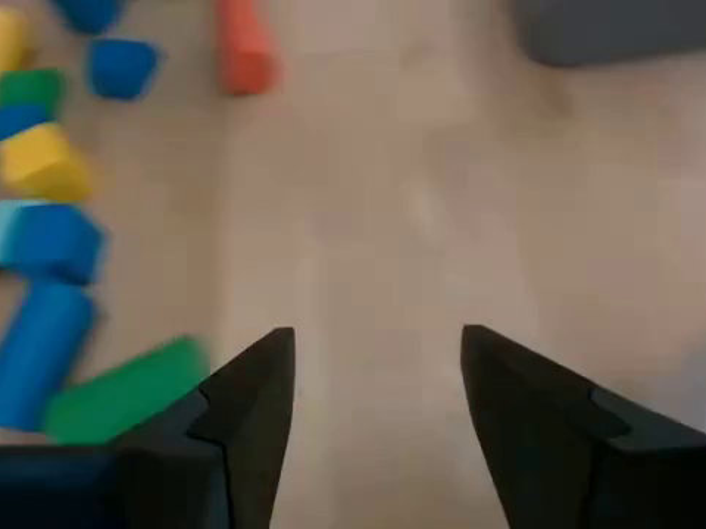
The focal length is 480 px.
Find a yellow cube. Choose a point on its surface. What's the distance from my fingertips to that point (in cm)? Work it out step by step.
Where the fingertips would meet: pixel (378, 347), depth ≈ 10.9 cm
Yellow cube: pixel (41, 168), depth ≈ 23.4 cm
Ahead = object depth − fingertip depth = 23.4 − 10.9 = 12.5 cm
Right of the fingertips ≈ -15.4 cm
Down from the fingertips ≈ -6.7 cm
Distance = √(ahead² + right² + down²) = √(12.5² + (-15.4)² + (-6.7)²) = 20.9 cm
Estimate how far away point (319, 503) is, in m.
0.183
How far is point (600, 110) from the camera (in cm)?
24.9
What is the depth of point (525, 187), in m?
0.234
